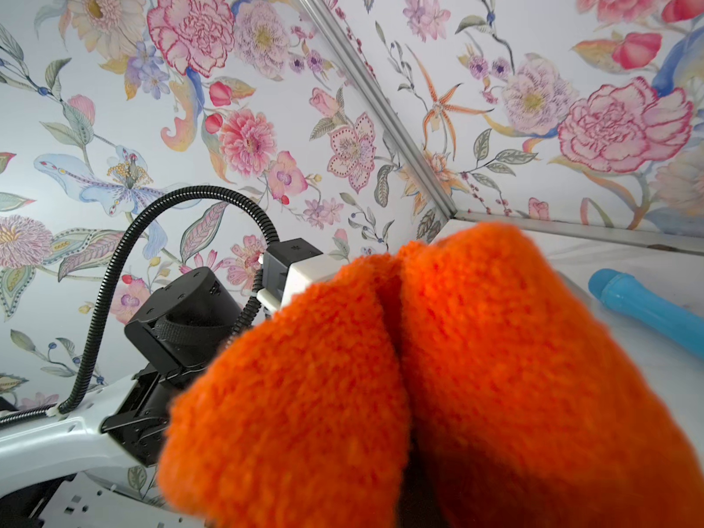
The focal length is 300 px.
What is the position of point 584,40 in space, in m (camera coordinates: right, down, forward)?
(0.286, -0.256, 0.337)

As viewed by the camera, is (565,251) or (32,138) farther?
(32,138)

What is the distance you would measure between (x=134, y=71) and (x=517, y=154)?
2.425 ft

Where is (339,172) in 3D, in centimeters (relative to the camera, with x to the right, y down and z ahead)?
(-3.1, -22.0, 74.8)

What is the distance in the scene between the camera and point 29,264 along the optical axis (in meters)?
0.580

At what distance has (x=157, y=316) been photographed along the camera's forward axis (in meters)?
0.223

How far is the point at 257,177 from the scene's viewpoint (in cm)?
68.5

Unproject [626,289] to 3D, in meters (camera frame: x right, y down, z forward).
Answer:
(0.347, 0.030, 0.355)

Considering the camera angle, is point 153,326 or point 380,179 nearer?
point 153,326

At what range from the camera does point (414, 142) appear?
2.493ft

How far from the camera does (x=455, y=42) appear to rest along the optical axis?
1.529ft

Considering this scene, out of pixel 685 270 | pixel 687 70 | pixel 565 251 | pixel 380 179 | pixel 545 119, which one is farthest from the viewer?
pixel 380 179

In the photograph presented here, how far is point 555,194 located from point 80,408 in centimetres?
71.6

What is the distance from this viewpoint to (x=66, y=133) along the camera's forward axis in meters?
0.555

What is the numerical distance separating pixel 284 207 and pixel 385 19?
0.418 metres

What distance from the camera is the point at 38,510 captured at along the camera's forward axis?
287mm

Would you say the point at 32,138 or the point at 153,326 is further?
the point at 32,138

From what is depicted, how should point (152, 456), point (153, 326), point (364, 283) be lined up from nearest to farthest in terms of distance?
point (364, 283) < point (153, 326) < point (152, 456)

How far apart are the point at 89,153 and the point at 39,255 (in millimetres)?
202

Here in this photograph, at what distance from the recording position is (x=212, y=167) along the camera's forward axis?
0.649 meters

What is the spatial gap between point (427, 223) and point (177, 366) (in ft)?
2.505

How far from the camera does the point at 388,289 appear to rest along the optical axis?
0.070 metres

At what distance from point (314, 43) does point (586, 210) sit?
0.651 metres
